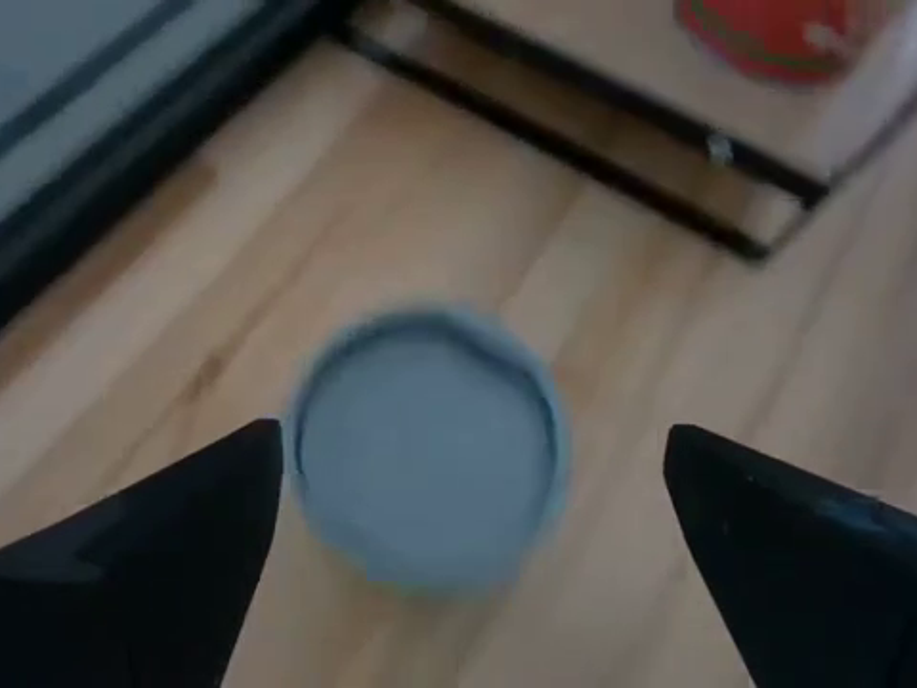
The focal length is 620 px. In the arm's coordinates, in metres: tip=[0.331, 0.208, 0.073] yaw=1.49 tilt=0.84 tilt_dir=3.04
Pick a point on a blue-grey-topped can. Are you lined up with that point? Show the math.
Blue-grey-topped can: pixel (425, 430)
Spot straight below the gripper: (476, 499)
Error right in the image ~ -0.011 m
Error up in the image ~ 0.015 m
Image right, in the arm's axes = (cos(yaw), sin(yaw)) = (cos(1.49), sin(1.49)) = (0.081, 0.997)
Image up, in the arm's axes = (-sin(yaw), cos(yaw)) = (-0.997, 0.081)
Move = error right * image right + error up * image up = -0.011 * (0.081, 0.997) + 0.015 * (-0.997, 0.081) = (-0.016, -0.010) m
New position = tip + move = (0.331, 0.208) + (-0.016, -0.010) = (0.315, 0.198) m
Length of the move = sqrt((-0.016)**2 + (-0.010)**2) = 0.019 m
Lined up (within 0.02 m)? 0.019 < 0.02, so yes
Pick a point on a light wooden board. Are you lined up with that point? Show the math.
Light wooden board: pixel (358, 203)
Spot straight below the gripper: (476, 499)
Error right in the image ~ -0.036 m
Error up in the image ~ 0.121 m
Image right, in the arm's axes = (cos(yaw), sin(yaw)) = (cos(1.49), sin(1.49)) = (0.081, 0.997)
Image up, in the arm's axes = (-sin(yaw), cos(yaw)) = (-0.997, 0.081)
Move = error right * image right + error up * image up = -0.036 * (0.081, 0.997) + 0.121 * (-0.997, 0.081) = (-0.124, -0.026) m
New position = tip + move = (0.331, 0.208) + (-0.124, -0.026) = (0.207, 0.182) m
Length of the move = sqrt((-0.124)**2 + (-0.026)**2) = 0.127 m
Lined up (within 0.02 m)? 0.127 >= 0.02, so no
